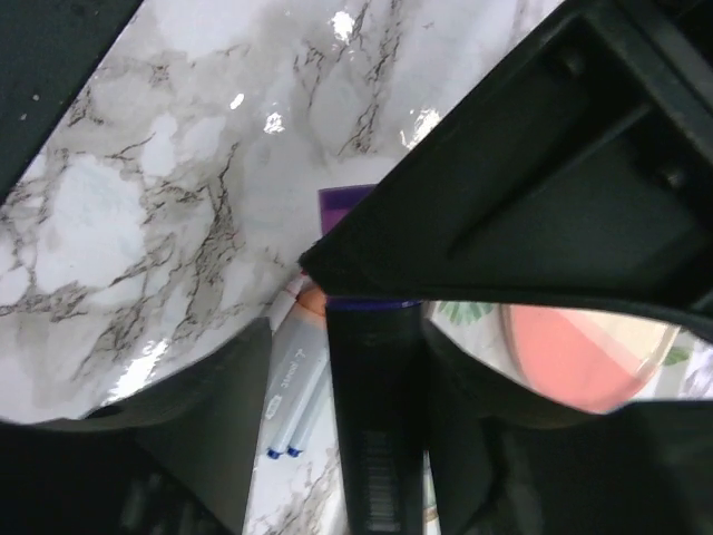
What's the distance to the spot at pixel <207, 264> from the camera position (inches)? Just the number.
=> 8.1
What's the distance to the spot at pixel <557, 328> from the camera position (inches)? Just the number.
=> 12.0
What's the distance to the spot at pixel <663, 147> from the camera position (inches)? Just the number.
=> 3.4
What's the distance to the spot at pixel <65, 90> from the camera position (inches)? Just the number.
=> 6.7
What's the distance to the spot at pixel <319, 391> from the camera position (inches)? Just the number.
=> 9.6
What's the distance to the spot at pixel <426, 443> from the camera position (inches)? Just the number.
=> 4.9
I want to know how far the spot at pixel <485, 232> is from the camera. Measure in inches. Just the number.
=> 4.0
